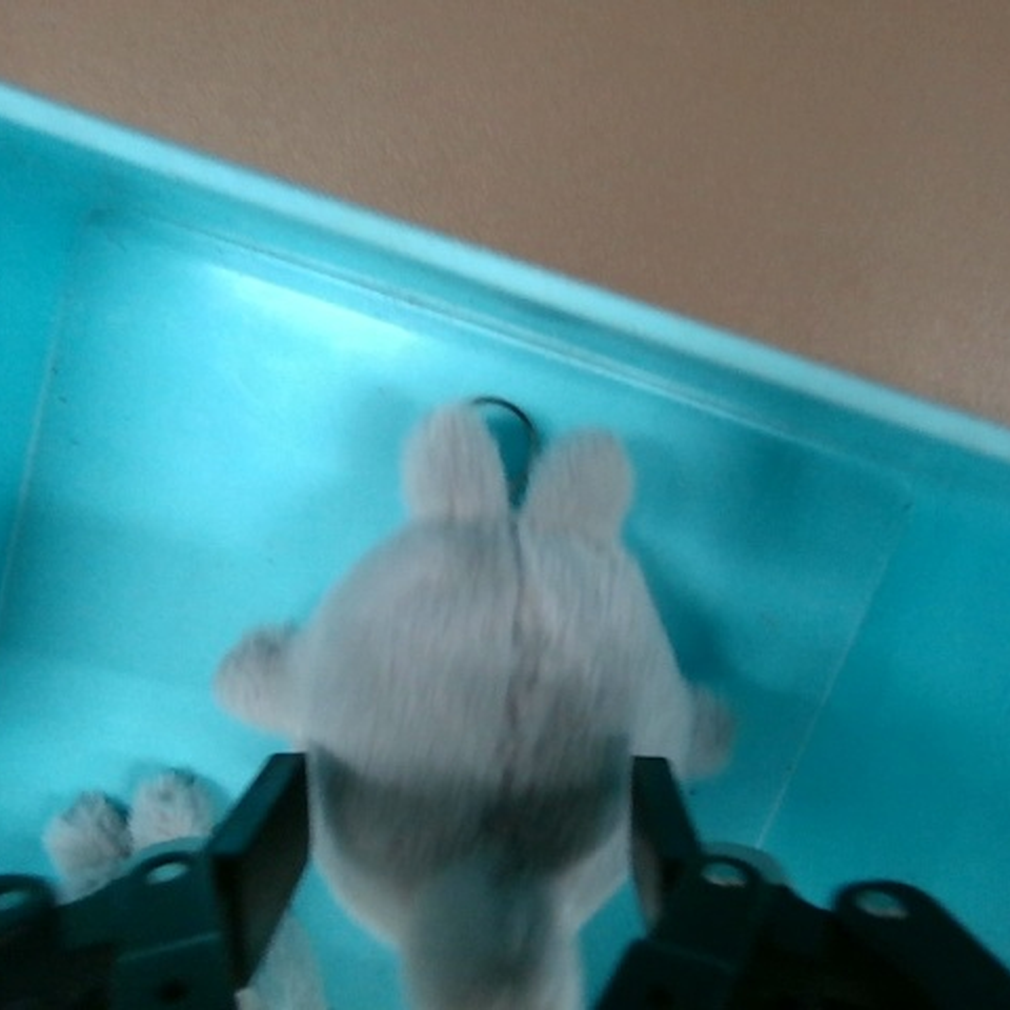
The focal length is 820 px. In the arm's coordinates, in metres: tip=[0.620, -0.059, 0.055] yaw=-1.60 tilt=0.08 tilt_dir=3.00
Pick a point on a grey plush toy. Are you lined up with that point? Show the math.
Grey plush toy: pixel (468, 697)
Spot straight below the gripper: (466, 822)
Error right in the picture ≈ 0.003 m
Error up in the picture ≈ 0.032 m
Picture right, in the arm's axes = (cos(yaw), sin(yaw)) = (cos(-1.60), sin(-1.60)) = (-0.029, -1.000)
Picture up, in the arm's axes = (-sin(yaw), cos(yaw)) = (1.000, -0.029)
Move = error right · picture right + error up · picture up = 0.003 · (-0.029, -1.000) + 0.032 · (1.000, -0.029) = (0.032, -0.004) m
New position = tip + move = (0.620, -0.059) + (0.032, -0.004) = (0.652, -0.063) m
Distance to move = √(0.032² + (-0.004)²) = 0.032 m
Lined up (within 0.02 m)? 0.032 ≥ 0.02, so no
